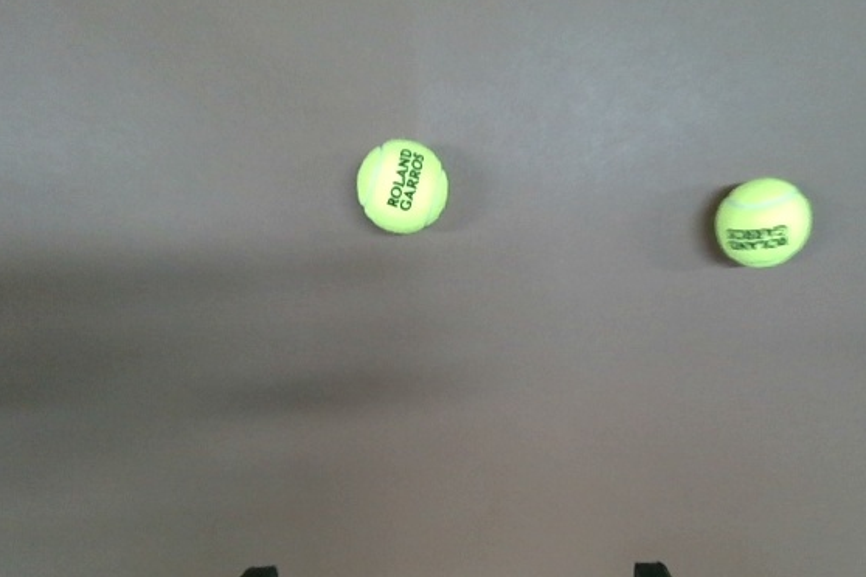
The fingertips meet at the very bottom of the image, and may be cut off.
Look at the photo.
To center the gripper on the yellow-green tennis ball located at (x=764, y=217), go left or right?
I'd say right.
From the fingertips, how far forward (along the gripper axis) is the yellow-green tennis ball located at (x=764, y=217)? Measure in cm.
About 29.9 cm along the axis.
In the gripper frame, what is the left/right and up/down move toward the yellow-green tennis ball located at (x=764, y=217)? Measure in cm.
It's 21.4 cm to the right and 13.0 cm up.
